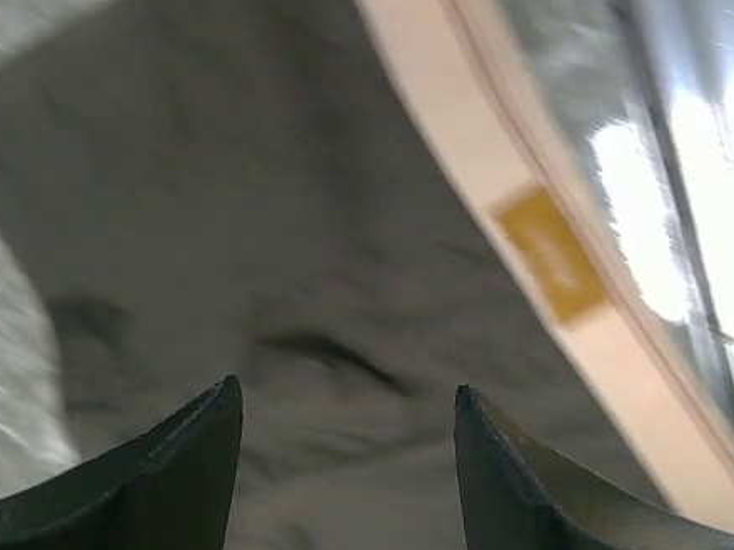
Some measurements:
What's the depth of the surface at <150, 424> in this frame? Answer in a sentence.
From where the picture was taken, the surface at <150, 424> is about 300 millimeters away.

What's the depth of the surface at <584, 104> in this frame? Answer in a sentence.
From where the picture was taken, the surface at <584, 104> is about 243 millimeters away.

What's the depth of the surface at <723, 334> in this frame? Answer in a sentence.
From where the picture was taken, the surface at <723, 334> is about 257 millimeters away.

